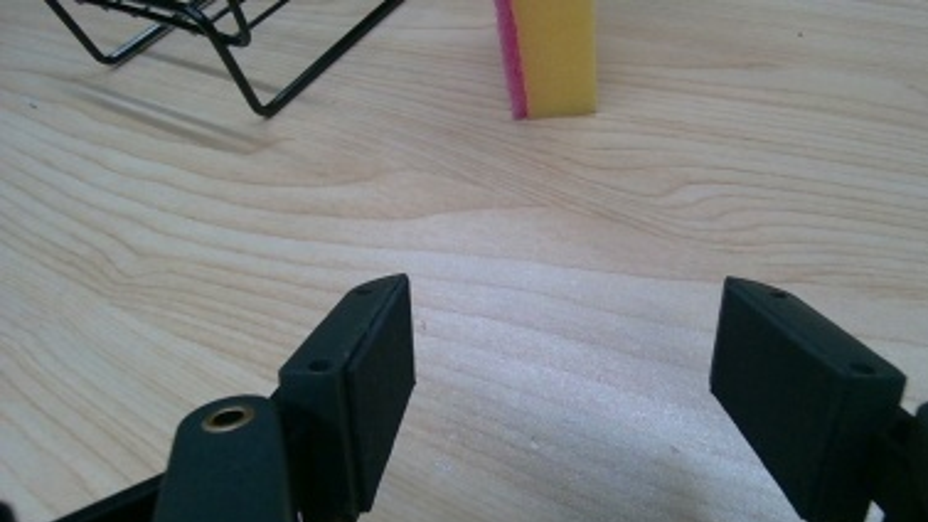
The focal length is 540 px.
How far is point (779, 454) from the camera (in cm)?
7.9
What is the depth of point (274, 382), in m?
0.149
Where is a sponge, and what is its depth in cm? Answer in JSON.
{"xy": [545, 25], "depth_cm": 16.7}
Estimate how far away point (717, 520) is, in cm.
11.7
